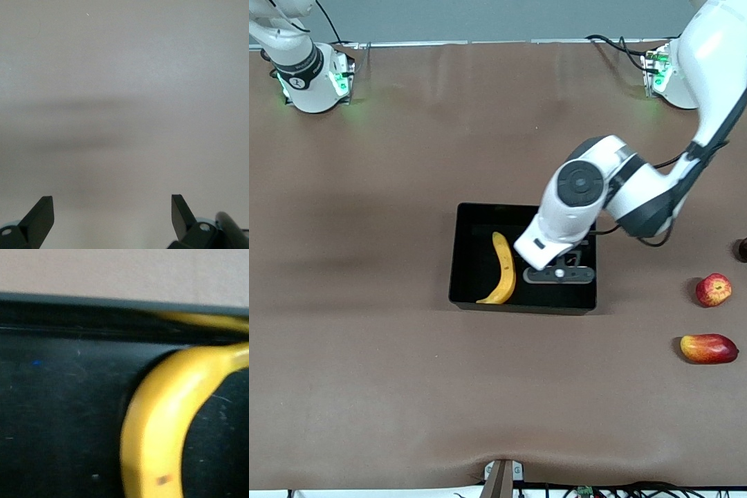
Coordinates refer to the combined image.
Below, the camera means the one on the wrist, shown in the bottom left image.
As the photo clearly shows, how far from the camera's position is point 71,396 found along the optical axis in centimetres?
25.9

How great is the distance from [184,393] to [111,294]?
86mm

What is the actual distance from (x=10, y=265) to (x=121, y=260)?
0.249ft

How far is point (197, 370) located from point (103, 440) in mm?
83

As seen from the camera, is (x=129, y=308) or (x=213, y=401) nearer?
(x=129, y=308)

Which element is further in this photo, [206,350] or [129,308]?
[206,350]

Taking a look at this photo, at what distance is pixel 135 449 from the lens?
0.776 ft

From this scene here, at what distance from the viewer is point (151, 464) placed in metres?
0.23

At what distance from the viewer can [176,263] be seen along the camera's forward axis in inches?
10.57

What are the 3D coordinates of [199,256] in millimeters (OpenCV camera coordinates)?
(51, -80, 271)

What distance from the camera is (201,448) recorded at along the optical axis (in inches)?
11.08

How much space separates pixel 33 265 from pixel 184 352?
0.12 metres

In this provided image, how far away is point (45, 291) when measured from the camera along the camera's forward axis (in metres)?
0.25

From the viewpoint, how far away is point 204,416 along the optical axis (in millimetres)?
280

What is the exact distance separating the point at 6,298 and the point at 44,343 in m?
0.10

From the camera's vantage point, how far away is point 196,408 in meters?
0.24

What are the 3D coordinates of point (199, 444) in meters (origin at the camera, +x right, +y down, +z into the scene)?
(0.055, 0.053, 0.281)

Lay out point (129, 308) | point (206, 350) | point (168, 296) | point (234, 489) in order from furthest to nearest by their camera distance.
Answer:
1. point (234, 489)
2. point (168, 296)
3. point (206, 350)
4. point (129, 308)

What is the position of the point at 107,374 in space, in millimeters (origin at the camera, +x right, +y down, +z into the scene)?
(-13, 1, 264)

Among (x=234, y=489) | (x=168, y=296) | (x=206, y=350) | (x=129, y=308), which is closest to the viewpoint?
(x=129, y=308)

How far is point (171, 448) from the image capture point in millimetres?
233

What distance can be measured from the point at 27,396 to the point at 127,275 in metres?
0.11
